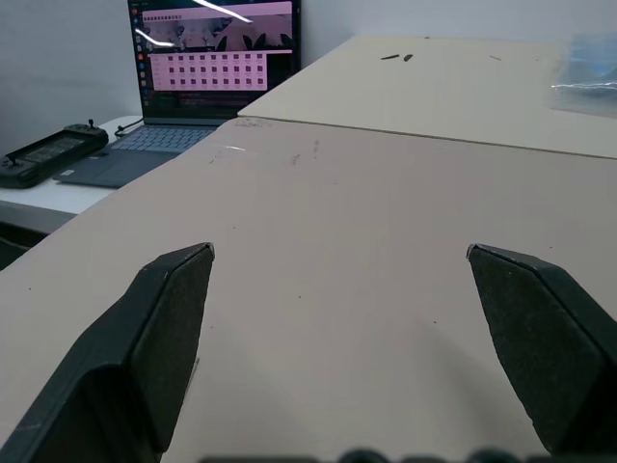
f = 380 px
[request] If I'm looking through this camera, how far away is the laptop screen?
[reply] ~69.5 cm
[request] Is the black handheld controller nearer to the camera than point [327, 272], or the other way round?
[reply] Point [327, 272]
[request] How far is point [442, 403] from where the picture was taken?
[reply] ~11.2 cm
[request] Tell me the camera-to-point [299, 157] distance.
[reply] ~27.6 cm
